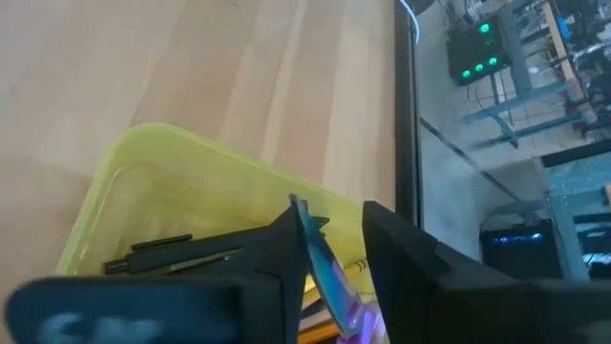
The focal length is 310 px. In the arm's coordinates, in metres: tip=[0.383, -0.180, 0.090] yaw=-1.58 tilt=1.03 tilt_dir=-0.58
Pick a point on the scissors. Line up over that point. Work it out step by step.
Scissors: pixel (326, 272)
Spot straight below the gripper: (211, 257)
Error right in the picture ≈ -0.010 m (measured in the arm's xy plane; from this camera angle, the point appears right of the landing spot)
Error up in the picture ≈ -0.018 m
Picture right, in the arm's axes = (cos(yaw), sin(yaw)) = (cos(-1.58), sin(-1.58)) = (-0.009, -1.000)
Picture up, in the arm's axes = (-sin(yaw), cos(yaw)) = (1.000, -0.009)
Move = error right × picture right + error up × picture up = -0.010 × (-0.009, -1.000) + (-0.018) × (1.000, -0.009) = (-0.018, 0.010) m
Target = tip + move = (0.383, -0.180) + (-0.018, 0.010) = (0.365, -0.170) m
Length of the move = √((-0.018)² + 0.010²) = 0.021 m
Already lined up (within 0.02 m)? 0.021 ≥ 0.02, so no
